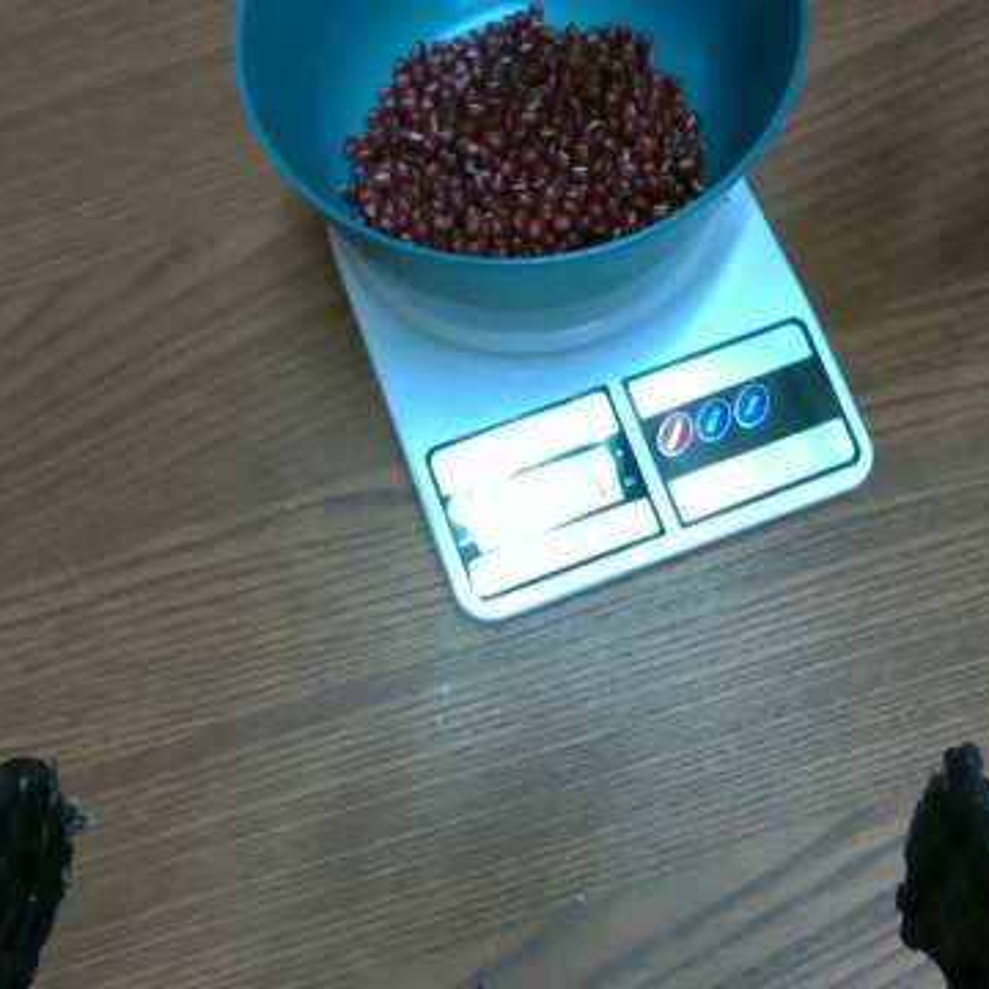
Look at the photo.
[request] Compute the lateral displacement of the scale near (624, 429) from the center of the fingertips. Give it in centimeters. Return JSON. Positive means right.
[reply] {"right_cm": 4.2}
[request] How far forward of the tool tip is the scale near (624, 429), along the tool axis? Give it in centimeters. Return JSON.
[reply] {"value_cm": 21.6}
